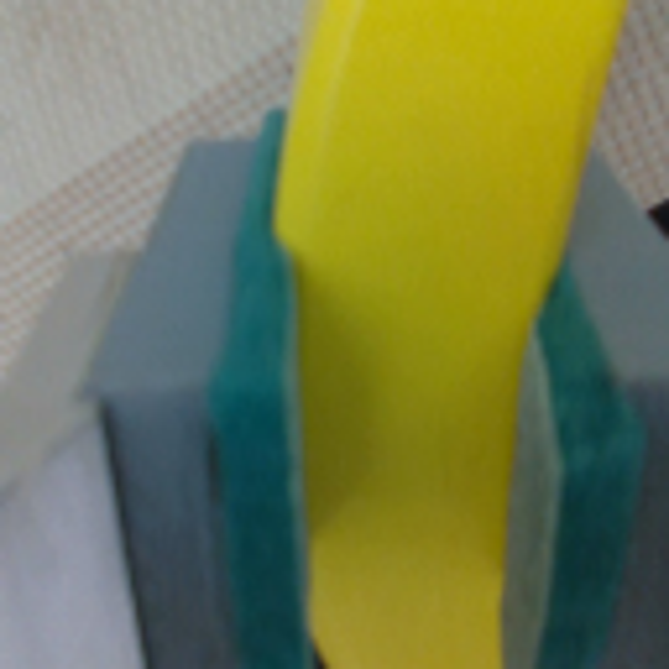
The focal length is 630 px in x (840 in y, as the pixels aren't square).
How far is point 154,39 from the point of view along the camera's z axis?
0.300 ft

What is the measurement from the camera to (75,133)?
0.096 m

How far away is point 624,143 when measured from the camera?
0.321 ft
